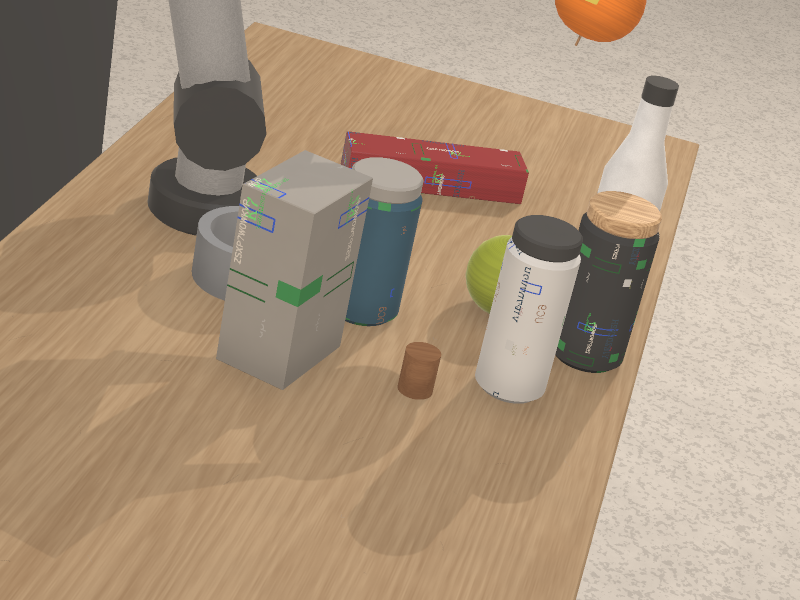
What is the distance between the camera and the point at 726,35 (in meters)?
4.376

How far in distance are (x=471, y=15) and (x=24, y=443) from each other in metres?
3.080

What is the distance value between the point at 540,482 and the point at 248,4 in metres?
2.796

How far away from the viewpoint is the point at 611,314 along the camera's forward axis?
140.9 cm

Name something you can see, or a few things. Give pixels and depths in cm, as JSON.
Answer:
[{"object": "jar", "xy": [609, 280], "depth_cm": 139.2}]

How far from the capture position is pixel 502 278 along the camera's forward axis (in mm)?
1335

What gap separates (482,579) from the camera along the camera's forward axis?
116.4cm

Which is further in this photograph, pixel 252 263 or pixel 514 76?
pixel 514 76

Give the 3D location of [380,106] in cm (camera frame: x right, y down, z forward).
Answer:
(-2.3, -22.4, 188.1)

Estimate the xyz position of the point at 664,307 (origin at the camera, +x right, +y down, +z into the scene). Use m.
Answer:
(0.479, 0.014, 2.946)

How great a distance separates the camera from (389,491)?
123.5 cm

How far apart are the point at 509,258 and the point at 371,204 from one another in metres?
0.135

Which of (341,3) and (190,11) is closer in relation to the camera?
(190,11)

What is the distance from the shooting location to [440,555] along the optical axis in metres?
1.179

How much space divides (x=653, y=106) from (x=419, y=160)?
31.3 centimetres

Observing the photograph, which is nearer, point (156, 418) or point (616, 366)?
point (156, 418)

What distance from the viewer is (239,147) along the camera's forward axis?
1494 millimetres

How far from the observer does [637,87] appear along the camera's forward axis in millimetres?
3904
